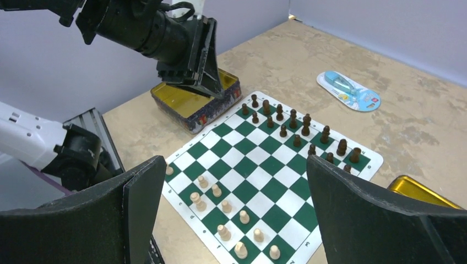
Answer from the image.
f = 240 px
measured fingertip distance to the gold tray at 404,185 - 0.334 meters
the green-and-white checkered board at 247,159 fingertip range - 0.338 meters
